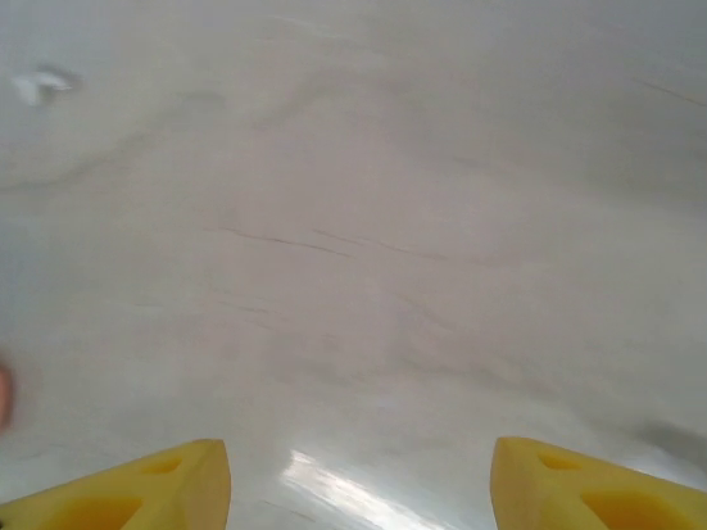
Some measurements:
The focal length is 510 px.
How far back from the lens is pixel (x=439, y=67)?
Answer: 17.9 cm
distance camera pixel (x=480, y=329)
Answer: 17.5 cm
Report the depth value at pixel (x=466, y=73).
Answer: 17.5 cm
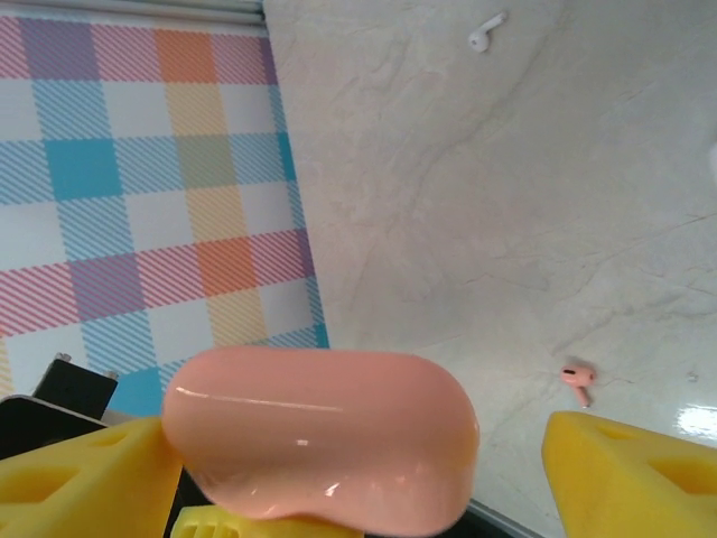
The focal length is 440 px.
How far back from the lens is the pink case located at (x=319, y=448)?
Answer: 7.2 cm
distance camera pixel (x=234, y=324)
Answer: 71.7 cm
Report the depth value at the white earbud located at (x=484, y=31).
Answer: 33.6 cm
